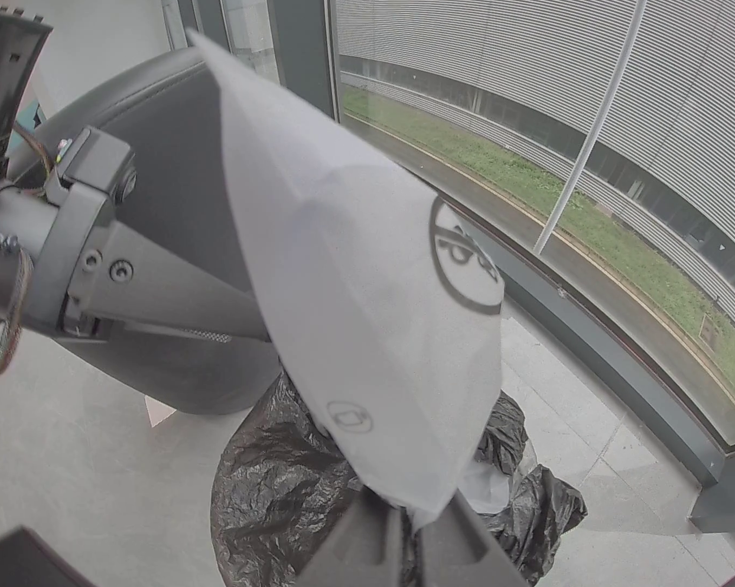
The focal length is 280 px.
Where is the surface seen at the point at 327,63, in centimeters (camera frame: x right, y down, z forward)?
(-14.7, -73.4, 75.8)

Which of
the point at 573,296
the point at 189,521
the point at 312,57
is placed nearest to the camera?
the point at 189,521

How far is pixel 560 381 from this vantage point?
16.49 inches

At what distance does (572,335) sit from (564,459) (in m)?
0.224

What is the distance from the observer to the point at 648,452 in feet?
1.009

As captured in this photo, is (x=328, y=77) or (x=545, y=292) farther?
(x=328, y=77)

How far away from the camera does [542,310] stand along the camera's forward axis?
0.476 meters

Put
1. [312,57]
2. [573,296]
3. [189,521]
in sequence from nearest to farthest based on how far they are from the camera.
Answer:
[189,521]
[573,296]
[312,57]

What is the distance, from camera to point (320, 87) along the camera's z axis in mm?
812

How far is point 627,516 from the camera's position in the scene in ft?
0.841

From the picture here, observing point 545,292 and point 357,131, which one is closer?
point 545,292

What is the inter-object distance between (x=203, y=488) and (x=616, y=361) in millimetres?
750

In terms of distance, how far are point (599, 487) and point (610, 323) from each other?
309 millimetres

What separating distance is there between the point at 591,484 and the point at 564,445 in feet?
0.283

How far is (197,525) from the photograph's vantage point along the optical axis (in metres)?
0.328

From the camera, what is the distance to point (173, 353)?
0.268m

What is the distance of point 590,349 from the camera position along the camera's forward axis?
40.9 centimetres

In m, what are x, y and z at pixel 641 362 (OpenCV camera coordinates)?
(0.510, 0.124, 0.368)

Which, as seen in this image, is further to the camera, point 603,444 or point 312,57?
point 312,57

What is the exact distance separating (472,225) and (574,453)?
1.701ft

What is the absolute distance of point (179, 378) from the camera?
291 mm

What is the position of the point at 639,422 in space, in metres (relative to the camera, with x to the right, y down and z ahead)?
(0.503, 0.239, 0.342)

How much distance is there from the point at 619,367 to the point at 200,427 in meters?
0.758
